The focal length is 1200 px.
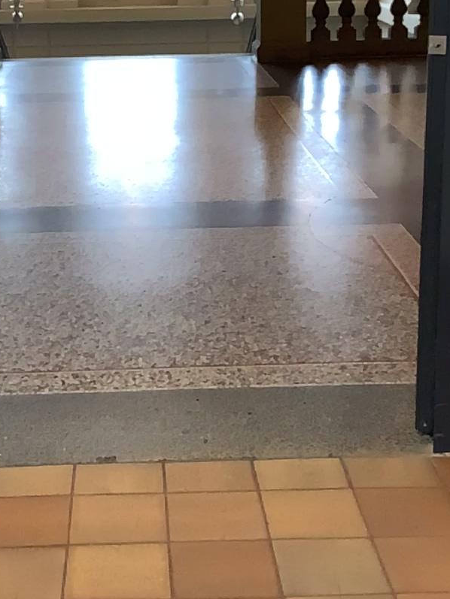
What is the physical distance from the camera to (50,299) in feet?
15.6

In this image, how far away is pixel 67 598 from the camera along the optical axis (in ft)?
9.14

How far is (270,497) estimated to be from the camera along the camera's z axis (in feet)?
10.7

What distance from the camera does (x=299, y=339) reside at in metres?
4.39

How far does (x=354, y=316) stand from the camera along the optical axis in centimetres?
462

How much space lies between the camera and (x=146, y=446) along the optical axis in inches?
140
